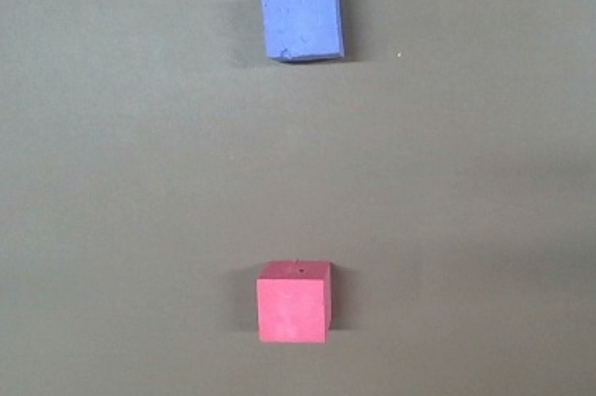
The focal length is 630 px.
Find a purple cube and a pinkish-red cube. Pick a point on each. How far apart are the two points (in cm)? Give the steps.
Purple cube: at (299, 21), depth ≈ 51.6 cm
Pinkish-red cube: at (294, 304), depth ≈ 55.9 cm
Gap in the image plane ≈ 23.8 cm
Depth gap = 55.9 − 51.6 = 4.3 cm
Total distance = √(gap in the image plane² + depth gap²) = √(23.8² + 4.3²) = 24.2 cm
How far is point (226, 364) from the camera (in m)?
0.633
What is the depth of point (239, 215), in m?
0.606
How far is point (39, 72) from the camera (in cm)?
58.5
